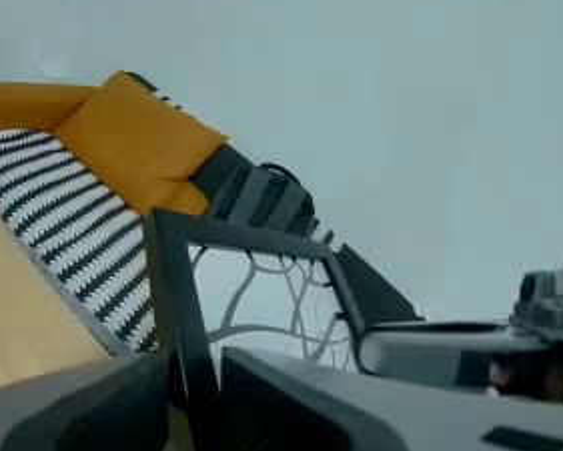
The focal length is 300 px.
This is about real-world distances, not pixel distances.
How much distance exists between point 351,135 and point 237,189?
41.4 cm

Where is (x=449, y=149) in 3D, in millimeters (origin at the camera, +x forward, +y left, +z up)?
(946, -543, 229)

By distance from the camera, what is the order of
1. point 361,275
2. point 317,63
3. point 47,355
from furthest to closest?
1. point 361,275
2. point 317,63
3. point 47,355

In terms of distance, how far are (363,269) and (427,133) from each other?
1.599 feet

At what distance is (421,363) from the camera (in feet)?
0.508

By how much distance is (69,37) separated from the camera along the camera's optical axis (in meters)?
1.057

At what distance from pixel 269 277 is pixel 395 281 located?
3.458ft

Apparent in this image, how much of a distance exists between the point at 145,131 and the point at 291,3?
66.8cm

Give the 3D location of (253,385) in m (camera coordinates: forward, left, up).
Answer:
(0.095, 0.007, -0.053)

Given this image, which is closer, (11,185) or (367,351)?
(367,351)

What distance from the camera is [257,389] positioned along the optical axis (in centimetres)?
9.3

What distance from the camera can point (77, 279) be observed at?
0.587 m

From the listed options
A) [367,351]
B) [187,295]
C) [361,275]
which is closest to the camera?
[187,295]

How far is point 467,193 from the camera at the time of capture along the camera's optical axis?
974 mm

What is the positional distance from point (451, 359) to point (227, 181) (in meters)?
0.873

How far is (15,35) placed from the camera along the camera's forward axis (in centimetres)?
92.4

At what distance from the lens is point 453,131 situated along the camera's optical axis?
3.043 ft

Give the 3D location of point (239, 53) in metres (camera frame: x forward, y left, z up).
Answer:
(0.971, 0.122, 0.610)

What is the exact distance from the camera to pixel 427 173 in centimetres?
97.8

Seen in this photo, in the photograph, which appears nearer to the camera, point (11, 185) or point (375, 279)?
point (11, 185)

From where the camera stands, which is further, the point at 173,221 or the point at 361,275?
the point at 361,275

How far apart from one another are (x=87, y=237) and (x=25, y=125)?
1.601 feet

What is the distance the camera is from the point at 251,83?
0.996 meters
